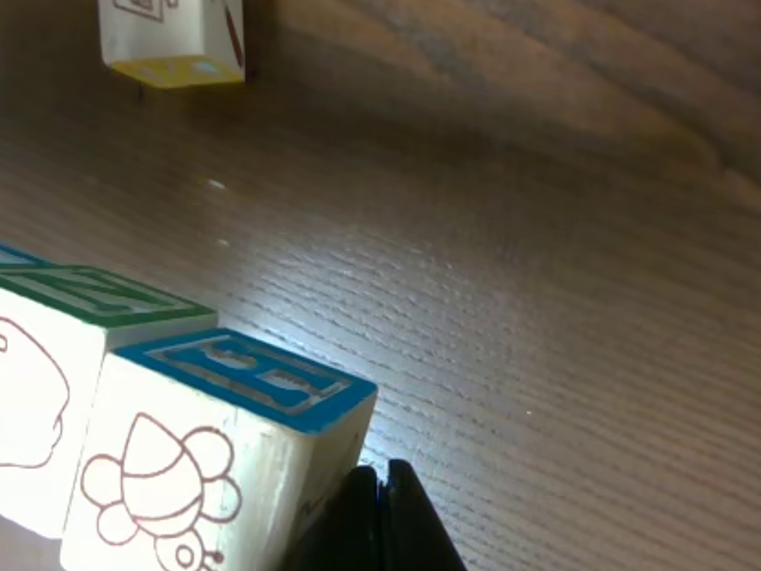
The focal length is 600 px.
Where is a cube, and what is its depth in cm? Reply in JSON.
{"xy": [172, 11], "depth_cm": 14.6}
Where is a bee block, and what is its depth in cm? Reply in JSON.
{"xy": [229, 427], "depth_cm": 7.5}
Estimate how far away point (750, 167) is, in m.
0.16
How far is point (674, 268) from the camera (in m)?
0.16
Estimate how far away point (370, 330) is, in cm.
17.9
